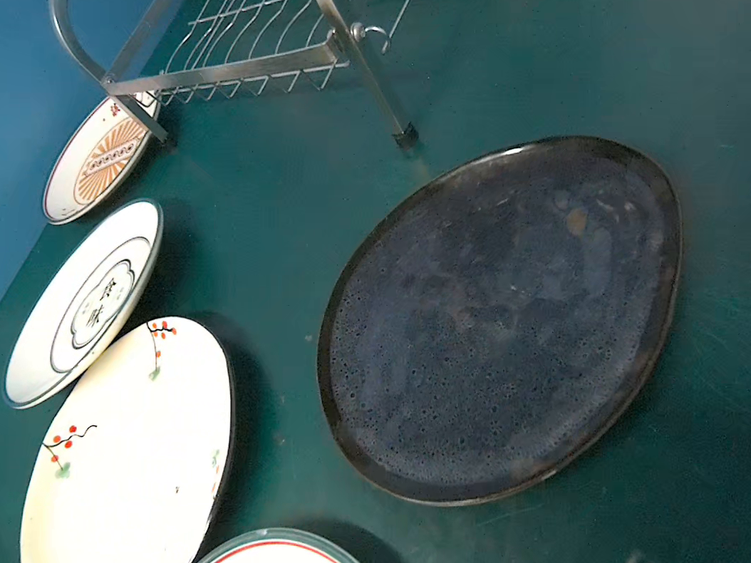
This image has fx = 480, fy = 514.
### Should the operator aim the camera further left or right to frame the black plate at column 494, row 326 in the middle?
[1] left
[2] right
2

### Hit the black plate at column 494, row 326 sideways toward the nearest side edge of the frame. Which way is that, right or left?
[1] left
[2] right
2

